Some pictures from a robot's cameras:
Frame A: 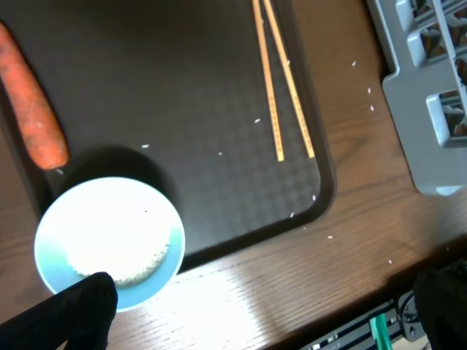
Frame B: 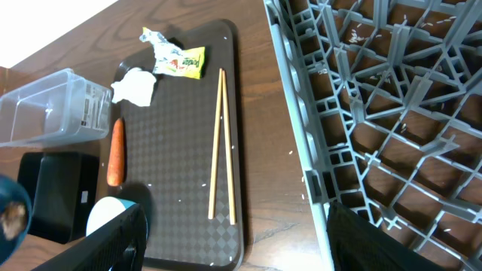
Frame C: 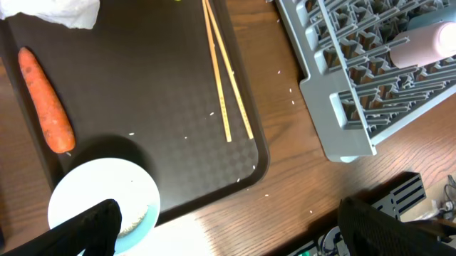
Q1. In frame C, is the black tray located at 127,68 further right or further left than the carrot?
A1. right

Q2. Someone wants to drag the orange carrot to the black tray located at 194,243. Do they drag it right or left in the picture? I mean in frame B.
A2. right

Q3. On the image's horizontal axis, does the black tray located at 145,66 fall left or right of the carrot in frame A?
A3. right

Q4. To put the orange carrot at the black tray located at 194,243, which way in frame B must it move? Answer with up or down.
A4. down

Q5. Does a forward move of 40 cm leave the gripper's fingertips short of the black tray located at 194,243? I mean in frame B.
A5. no

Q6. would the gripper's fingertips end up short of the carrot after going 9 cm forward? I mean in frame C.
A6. yes

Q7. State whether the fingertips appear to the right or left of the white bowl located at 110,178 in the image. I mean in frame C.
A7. right

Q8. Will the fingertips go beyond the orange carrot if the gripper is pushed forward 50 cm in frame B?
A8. yes

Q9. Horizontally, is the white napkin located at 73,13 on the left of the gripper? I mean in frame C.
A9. yes

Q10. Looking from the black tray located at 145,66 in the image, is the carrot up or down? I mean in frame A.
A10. down

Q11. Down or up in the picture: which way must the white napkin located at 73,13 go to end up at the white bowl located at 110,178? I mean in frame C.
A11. down

